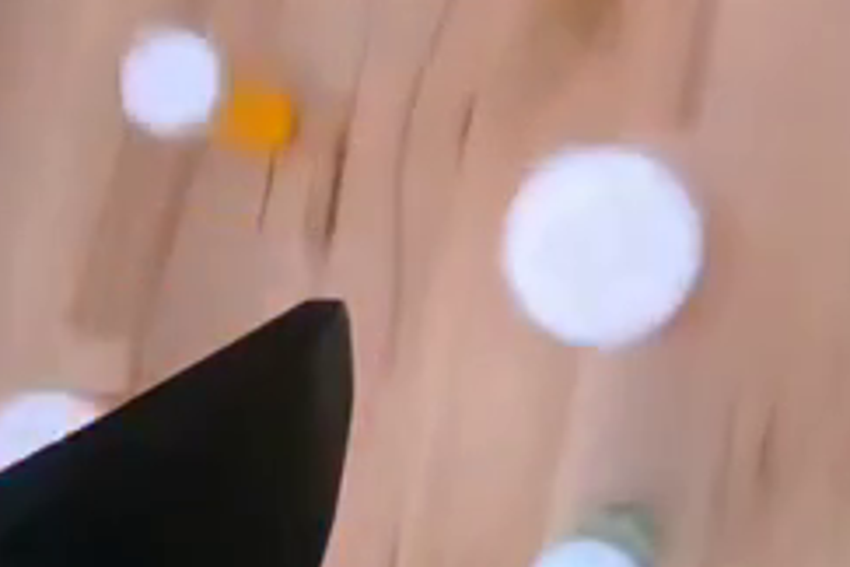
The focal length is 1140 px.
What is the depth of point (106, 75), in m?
0.345
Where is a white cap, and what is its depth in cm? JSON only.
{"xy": [599, 225], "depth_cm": 24.9}
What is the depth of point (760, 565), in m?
0.296
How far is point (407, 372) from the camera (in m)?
0.318
